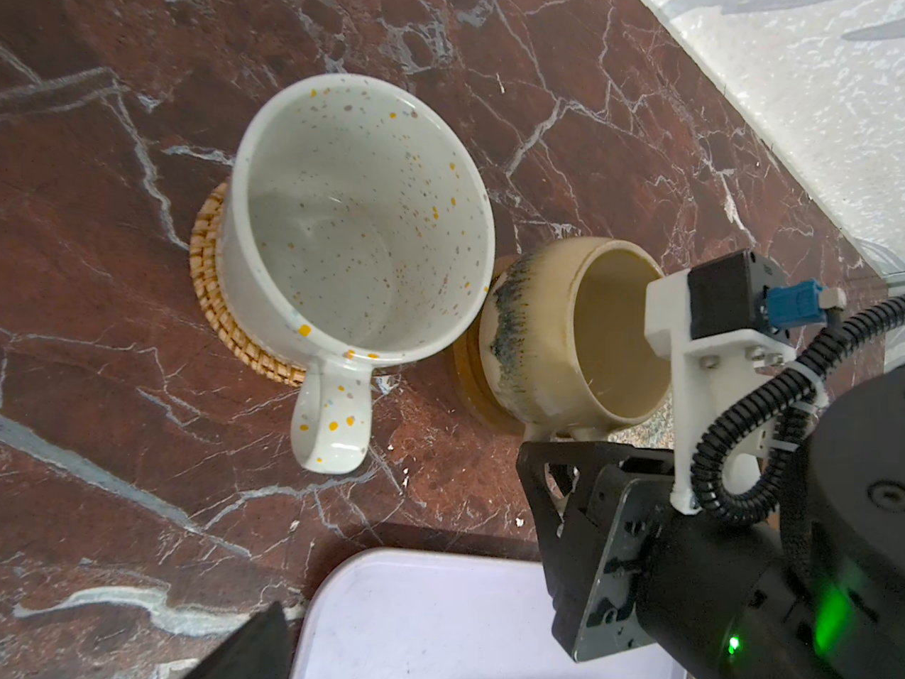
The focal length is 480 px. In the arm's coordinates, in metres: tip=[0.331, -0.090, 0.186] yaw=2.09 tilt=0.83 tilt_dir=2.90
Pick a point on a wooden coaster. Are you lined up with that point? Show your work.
Wooden coaster: at (472, 392)
Where the gripper would land if lowered vertically: (295, 506)
Gap right in the picture ≈ 0.093 m
Gap up in the picture ≈ 0.054 m
Picture right, in the arm's axes = (cos(yaw), sin(yaw)) = (cos(2.09), sin(2.09)) = (-0.496, 0.868)
Picture up, in the arm's axes = (-sin(yaw), cos(yaw)) = (-0.868, -0.496)
Move = gap right × picture right + gap up × picture up = 0.093 × (-0.496, 0.868) + 0.054 × (-0.868, -0.496) = (-0.093, 0.054) m
Goal = tip + move = (0.331, -0.090) + (-0.093, 0.054) = (0.238, -0.036) m
Length of the move = √((-0.093)² + 0.054²) = 0.108 m
Lined up (within 0.02 m)? 0.108 ≥ 0.02, so no
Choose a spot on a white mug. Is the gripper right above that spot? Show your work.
White mug: at (356, 221)
Where the gripper would land if lowered vertically: (295, 506)
Gap right in the picture ≈ 0.019 m
Gap up in the picture ≈ 0.132 m
Picture right, in the arm's axes = (cos(yaw), sin(yaw)) = (cos(2.09), sin(2.09)) = (-0.496, 0.868)
Picture up, in the arm's axes = (-sin(yaw), cos(yaw)) = (-0.868, -0.496)
Move = gap right × picture right + gap up × picture up = 0.019 × (-0.496, 0.868) + 0.132 × (-0.868, -0.496) = (-0.124, -0.049) m
Goal = tip + move = (0.331, -0.090) + (-0.124, -0.049) = (0.207, -0.139) m
Length of the move = √((-0.124)² + (-0.049)²) = 0.133 m
Lined up (within 0.02 m)? 0.133 ≥ 0.02, so no
